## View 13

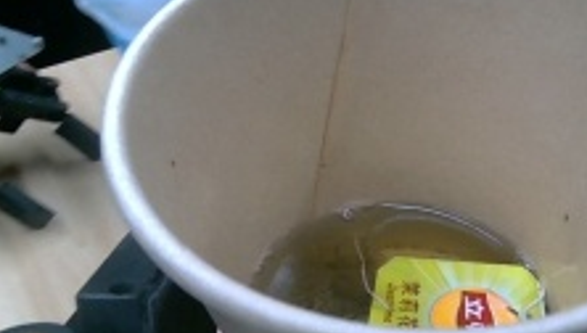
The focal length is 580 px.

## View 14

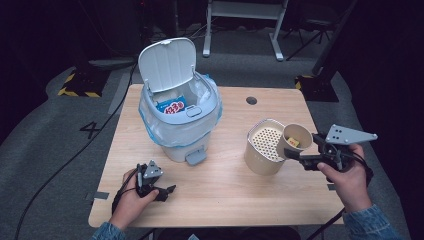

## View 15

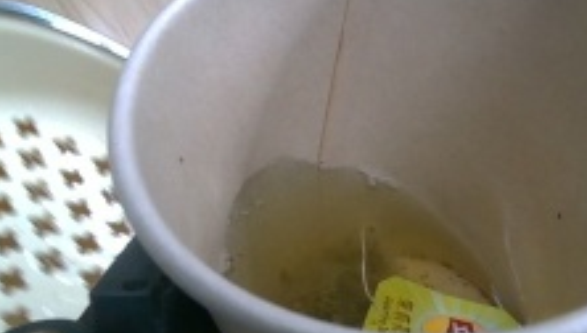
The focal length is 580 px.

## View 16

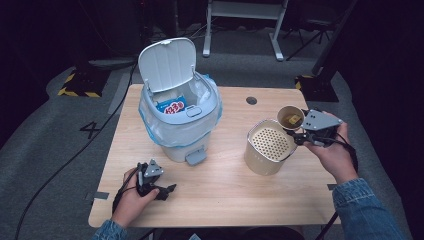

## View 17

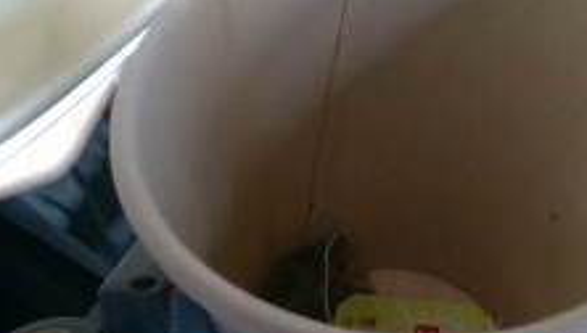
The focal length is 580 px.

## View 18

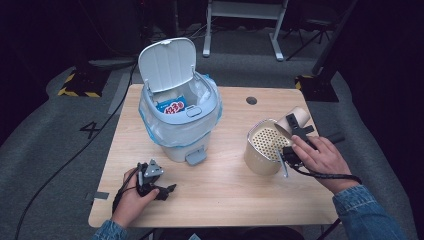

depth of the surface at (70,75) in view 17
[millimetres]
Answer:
131
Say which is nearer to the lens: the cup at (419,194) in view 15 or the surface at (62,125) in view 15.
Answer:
cup at (419,194) in view 15
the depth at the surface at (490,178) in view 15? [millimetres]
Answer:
117
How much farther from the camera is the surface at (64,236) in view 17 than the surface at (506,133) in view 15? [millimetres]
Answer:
1204
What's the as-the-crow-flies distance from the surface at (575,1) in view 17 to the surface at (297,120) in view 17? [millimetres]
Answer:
55
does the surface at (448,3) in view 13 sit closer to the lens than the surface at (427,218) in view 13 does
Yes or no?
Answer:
yes
